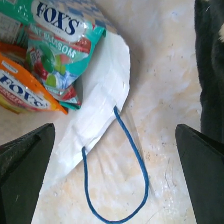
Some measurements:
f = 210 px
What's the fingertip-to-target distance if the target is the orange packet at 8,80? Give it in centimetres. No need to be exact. 22 cm.
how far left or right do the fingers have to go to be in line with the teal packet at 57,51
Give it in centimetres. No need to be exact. Left: 8 cm.
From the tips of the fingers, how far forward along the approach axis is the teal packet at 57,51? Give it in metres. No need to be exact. 0.14 m.
